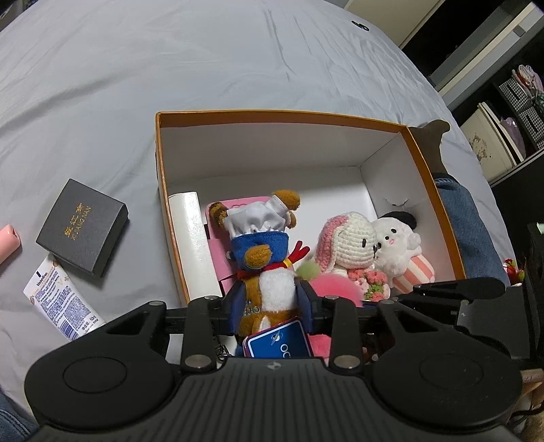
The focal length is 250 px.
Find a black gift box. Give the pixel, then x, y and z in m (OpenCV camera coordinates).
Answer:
(82, 226), at (-0.170, 0.000, 0.178)

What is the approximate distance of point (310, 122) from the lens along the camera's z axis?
0.235 meters

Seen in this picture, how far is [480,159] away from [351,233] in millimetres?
1990

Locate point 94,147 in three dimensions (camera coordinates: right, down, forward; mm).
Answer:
(-216, -95, 238)

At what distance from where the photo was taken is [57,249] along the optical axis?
0.162 m

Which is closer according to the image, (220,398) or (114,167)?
(220,398)

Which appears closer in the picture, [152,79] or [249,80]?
[152,79]

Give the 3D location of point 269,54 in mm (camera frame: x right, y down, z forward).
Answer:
(-9, -349, 432)

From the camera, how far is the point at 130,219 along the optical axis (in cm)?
22.9

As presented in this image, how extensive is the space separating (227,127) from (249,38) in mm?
395

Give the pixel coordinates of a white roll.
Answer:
(194, 238)

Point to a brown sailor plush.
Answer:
(269, 272)

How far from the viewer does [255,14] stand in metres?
0.512

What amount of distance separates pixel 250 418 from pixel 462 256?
39.4 cm

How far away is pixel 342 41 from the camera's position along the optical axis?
2.090 ft

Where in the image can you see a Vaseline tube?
(58, 303)

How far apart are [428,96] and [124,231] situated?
1.055 metres

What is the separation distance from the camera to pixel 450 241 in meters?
0.229

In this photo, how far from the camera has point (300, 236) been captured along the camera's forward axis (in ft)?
0.959

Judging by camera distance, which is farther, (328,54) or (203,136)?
(328,54)

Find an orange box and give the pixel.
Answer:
(163,190)

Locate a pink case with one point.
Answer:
(221, 252)

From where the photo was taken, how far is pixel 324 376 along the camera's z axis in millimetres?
55
